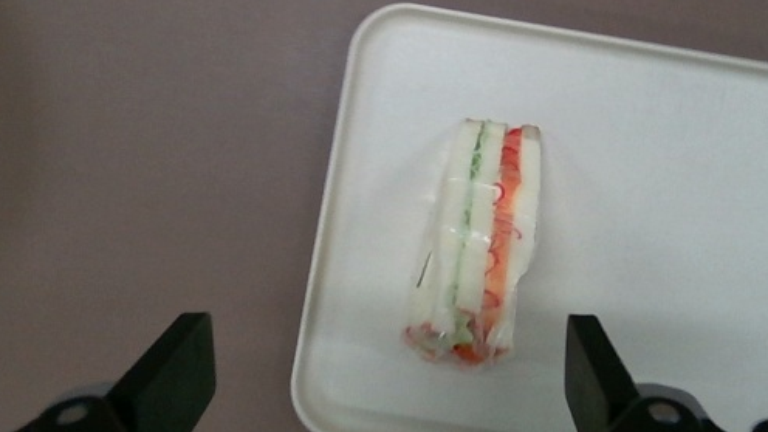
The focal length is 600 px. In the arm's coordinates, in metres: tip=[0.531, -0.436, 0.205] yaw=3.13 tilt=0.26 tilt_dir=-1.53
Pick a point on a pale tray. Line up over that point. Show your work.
Pale tray: pixel (714, 217)
Where the gripper would land: (422, 249)
Gap right in the picture ≈ 0.178 m
Gap up in the picture ≈ 0.014 m
Picture right, in the arm's axes = (cos(yaw), sin(yaw)) = (cos(3.13), sin(3.13)) = (-1.000, 0.012)
Picture up, in the arm's axes = (-sin(yaw), cos(yaw)) = (-0.012, -1.000)
Move = gap right × picture right + gap up × picture up = 0.178 × (-1.000, 0.012) + 0.014 × (-0.012, -1.000) = (-0.178, -0.012) m
Target = tip + move = (0.531, -0.436) + (-0.178, -0.012) = (0.353, -0.448) m
Length of the move = √((-0.178)² + (-0.012)²) = 0.178 m
Lined up to begin with (within 0.02 m)? 0.178 ≥ 0.02, so no
